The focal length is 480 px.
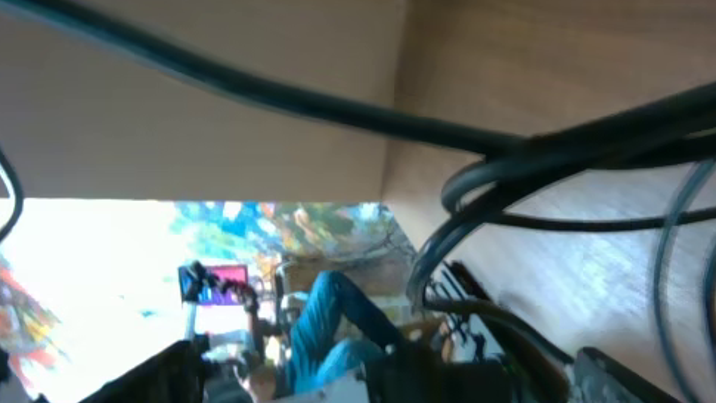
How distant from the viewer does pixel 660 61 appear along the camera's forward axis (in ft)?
1.08

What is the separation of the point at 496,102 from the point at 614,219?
0.725 ft

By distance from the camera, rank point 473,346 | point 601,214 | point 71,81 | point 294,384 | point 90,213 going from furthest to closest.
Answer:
point 90,213 → point 294,384 → point 71,81 → point 473,346 → point 601,214

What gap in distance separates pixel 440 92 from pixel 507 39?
18.0cm

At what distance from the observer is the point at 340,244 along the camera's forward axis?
2.76 m

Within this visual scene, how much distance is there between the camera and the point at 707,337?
11.69 inches

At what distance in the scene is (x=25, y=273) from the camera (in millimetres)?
2327

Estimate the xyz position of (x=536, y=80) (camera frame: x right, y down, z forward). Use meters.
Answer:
(0.182, -0.123, 0.473)

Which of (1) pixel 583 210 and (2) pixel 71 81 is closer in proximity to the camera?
(1) pixel 583 210

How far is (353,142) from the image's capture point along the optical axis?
934 mm

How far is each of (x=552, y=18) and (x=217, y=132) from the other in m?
0.60

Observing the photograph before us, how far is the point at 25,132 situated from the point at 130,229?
5.608 feet

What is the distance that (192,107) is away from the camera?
2.743 feet

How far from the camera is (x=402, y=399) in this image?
0.41 metres

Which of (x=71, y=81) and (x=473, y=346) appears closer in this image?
(x=473, y=346)

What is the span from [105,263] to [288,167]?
1882 millimetres

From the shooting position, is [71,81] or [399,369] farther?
[71,81]

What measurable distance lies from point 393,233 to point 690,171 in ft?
8.19

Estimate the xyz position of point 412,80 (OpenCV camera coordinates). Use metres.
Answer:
(0.094, -0.205, 0.806)

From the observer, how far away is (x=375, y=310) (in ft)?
6.11

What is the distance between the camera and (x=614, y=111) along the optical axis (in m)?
0.37

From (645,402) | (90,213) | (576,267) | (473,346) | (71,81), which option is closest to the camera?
(645,402)

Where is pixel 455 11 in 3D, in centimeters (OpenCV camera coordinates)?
(13.6, -26.3, 64.9)
